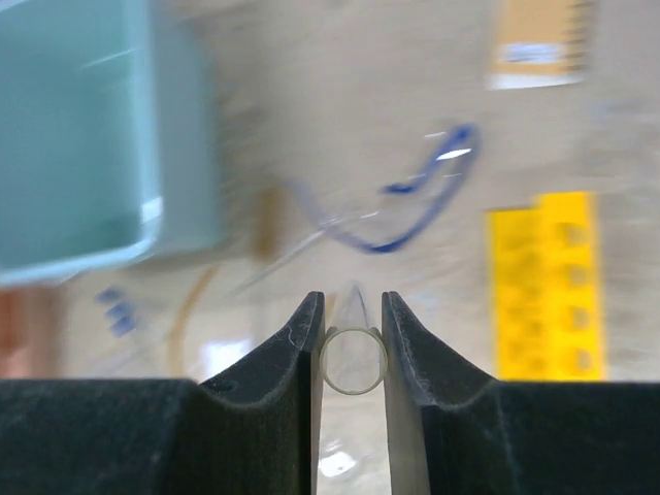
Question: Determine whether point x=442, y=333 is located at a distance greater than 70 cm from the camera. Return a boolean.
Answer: False

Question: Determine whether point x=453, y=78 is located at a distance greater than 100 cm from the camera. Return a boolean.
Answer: False

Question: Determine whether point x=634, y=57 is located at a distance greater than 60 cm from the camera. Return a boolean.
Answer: False

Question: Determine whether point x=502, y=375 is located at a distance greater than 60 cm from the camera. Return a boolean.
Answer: False

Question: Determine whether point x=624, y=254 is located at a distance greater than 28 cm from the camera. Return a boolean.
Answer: True

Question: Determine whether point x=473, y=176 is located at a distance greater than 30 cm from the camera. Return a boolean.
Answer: True

